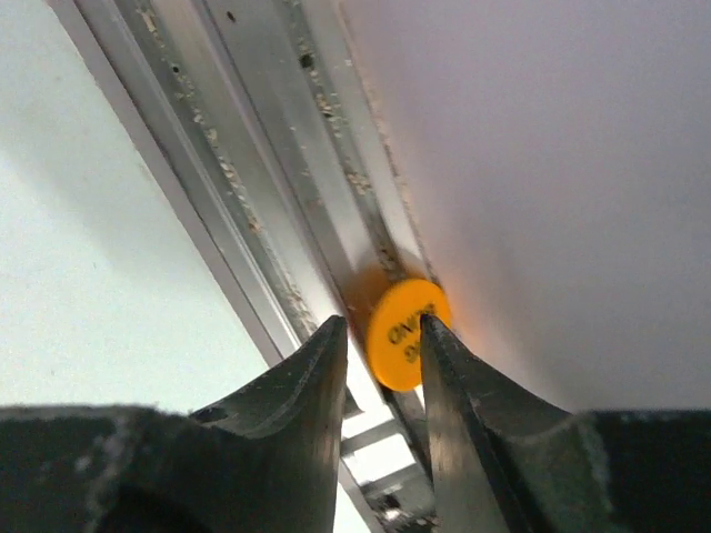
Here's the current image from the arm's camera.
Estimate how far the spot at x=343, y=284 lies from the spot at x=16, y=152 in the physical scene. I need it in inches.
4.8 in

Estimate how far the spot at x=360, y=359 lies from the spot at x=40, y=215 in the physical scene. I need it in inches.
4.7 in

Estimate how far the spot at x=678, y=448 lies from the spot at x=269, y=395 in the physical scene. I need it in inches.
2.6 in

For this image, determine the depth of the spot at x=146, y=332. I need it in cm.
15.0 cm

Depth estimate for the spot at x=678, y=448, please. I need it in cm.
3.1 cm

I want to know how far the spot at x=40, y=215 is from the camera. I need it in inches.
5.2 in

